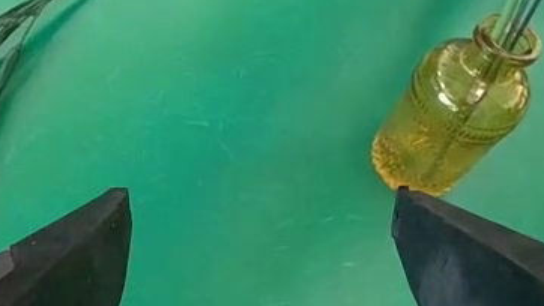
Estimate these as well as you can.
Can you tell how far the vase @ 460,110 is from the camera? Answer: 25.9 centimeters.
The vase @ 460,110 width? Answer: 5.9 centimeters.
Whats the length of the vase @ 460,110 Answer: 12.2 centimeters.
